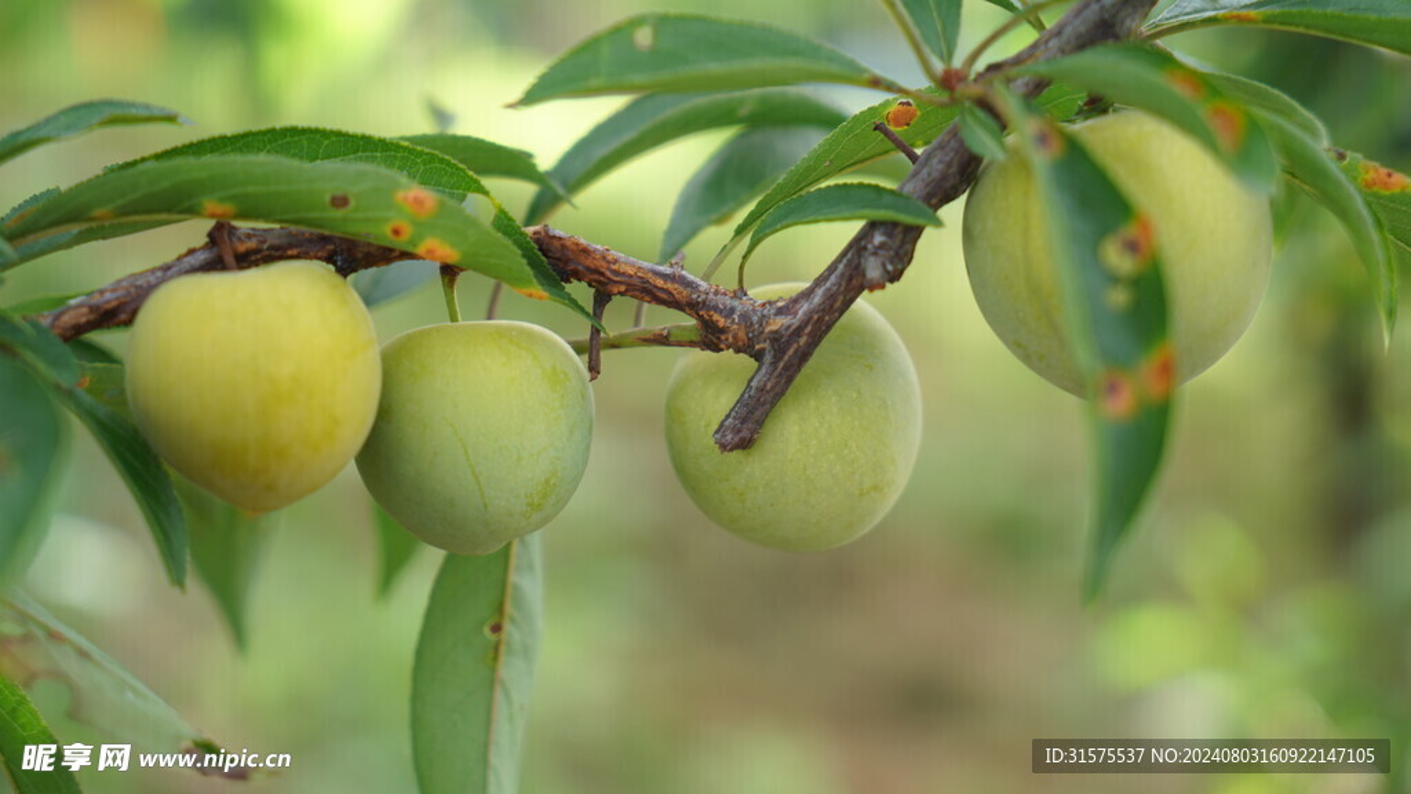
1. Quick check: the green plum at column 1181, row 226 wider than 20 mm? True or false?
True.
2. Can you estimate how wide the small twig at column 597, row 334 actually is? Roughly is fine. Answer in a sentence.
My estimate is 2 mm.
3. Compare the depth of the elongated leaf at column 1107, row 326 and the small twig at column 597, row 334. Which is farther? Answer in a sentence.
My answer is the small twig.
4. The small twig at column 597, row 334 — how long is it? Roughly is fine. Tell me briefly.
Best guess, 16 mm.
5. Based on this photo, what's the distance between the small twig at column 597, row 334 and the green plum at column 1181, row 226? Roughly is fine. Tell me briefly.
About 100 mm apart.
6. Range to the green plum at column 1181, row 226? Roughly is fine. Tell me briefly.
Approximately 211 mm.
